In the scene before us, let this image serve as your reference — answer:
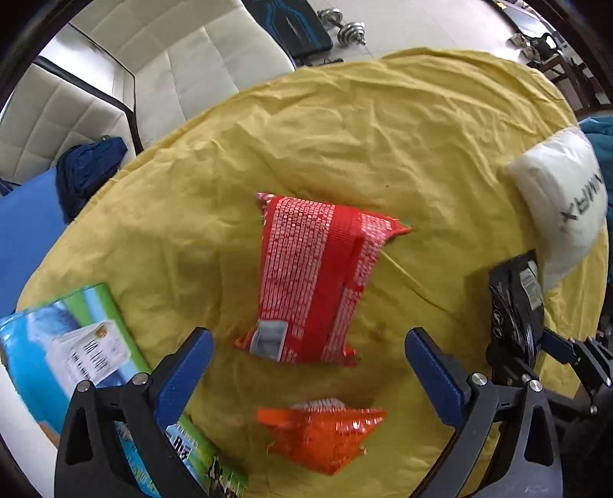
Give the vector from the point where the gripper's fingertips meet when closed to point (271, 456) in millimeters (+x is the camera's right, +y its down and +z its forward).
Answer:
(-31, 131, 13)

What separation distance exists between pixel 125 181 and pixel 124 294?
7.8 centimetres

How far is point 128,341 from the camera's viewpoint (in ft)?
0.430

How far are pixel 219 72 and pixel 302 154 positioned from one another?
0.510 meters

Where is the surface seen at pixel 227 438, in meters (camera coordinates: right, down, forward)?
(-0.067, 0.149, 0.144)

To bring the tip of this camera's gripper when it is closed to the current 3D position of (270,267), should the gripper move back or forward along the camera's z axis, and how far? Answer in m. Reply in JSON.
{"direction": "back", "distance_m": 0.033}

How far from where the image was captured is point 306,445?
0.357 ft

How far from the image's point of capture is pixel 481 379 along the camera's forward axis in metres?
0.058

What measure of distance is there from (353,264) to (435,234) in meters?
0.055

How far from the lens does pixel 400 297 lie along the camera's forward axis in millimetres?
118

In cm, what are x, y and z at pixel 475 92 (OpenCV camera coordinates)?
(10.9, -11.0, 9.3)

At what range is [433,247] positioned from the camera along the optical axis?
0.370 feet

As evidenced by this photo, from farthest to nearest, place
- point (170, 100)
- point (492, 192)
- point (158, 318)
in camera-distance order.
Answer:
point (170, 100), point (158, 318), point (492, 192)

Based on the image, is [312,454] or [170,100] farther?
[170,100]

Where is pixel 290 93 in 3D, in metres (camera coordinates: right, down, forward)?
(-0.010, -0.090, 0.103)

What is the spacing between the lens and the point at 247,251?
11.5 centimetres

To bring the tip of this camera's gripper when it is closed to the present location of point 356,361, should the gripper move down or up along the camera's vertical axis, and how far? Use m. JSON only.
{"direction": "down", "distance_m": 0.025}

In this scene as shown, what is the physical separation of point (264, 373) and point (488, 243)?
158 mm

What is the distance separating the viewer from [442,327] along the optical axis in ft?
0.393

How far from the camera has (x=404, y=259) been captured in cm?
11.5

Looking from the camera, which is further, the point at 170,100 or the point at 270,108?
the point at 170,100

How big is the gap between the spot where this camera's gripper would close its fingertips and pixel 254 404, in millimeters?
74

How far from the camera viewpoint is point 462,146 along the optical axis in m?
0.101

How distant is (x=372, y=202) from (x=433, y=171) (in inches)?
1.58

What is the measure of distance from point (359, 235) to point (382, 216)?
22 millimetres

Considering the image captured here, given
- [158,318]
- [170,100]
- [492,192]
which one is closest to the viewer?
[492,192]

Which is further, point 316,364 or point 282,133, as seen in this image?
point 316,364
